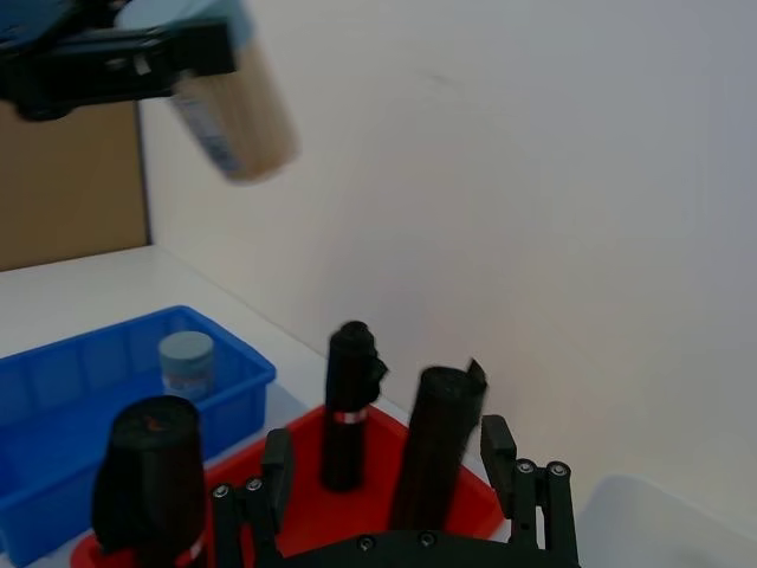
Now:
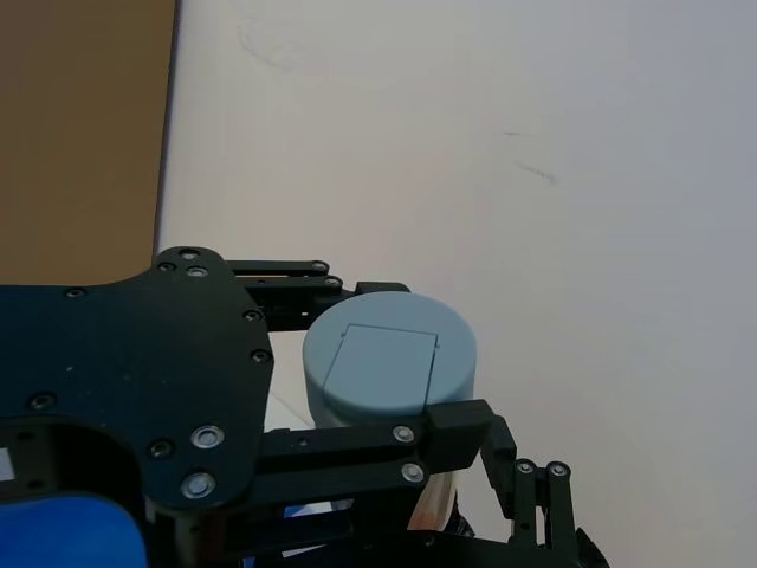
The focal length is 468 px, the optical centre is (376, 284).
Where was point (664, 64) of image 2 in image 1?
out of view
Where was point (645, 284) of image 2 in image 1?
[518, 157]
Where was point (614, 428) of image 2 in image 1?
[511, 284]
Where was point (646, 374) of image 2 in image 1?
[527, 233]
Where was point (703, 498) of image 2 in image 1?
[576, 326]
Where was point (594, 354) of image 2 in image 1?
[489, 225]
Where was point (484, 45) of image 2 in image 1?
out of view
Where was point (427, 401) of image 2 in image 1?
moved
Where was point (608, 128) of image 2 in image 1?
[476, 26]
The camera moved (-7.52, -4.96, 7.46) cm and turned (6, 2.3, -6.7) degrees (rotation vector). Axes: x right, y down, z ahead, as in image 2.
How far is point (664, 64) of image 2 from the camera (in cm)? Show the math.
Match in image 1: out of view, so can't triangulate
Depth by eye ≈ 30.0 cm
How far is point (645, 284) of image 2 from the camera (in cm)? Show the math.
Match in image 1: (518, 157)
Lens distortion: small
Corrected for the turn = (518, 157) rotated by (-6, -2.3, 6.7) degrees = (506, 225)
Parallax in x = 506 − 645 = -139 px
Pixels from centre = 506 − 376 = 130 px
Depth = (focal length × move right − pixels from centre × move ahead) / parallax = (468 × (-7.52) − 130 × 7.46) / (-139) = (-3519.36 − 969.8) / (-139) = -4489.16 / (-139) = 32.3 cm
